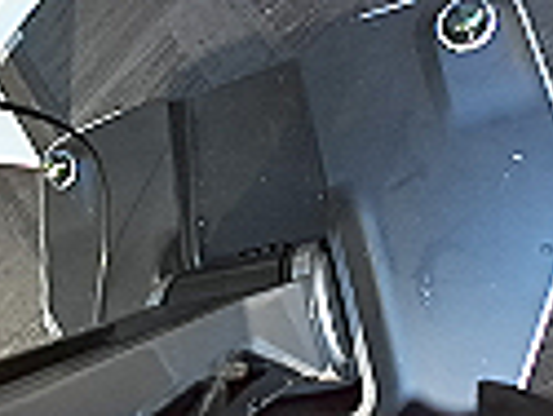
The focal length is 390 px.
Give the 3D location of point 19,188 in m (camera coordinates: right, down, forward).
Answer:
(-0.615, -0.048, 0.946)

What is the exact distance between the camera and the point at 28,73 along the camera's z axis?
94.6 centimetres

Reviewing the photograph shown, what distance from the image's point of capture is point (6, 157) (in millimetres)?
789

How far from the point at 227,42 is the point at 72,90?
0.400m

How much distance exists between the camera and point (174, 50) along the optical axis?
0.811m

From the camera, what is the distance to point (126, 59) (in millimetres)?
855

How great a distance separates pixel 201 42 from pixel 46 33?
0.421 m

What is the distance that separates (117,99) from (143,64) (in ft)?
0.325

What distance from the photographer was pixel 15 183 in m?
0.951

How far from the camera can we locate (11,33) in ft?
3.049

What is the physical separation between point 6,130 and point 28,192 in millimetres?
166

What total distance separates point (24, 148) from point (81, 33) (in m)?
0.291

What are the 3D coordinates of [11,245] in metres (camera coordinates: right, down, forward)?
(-0.643, 0.092, 0.955)

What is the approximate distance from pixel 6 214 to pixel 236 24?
719 millimetres

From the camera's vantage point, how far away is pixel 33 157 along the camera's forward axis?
86.7 centimetres

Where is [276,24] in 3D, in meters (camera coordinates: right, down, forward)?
(0.001, -0.350, 0.739)

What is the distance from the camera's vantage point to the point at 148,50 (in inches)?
32.86

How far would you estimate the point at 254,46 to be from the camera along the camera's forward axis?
29.54 inches
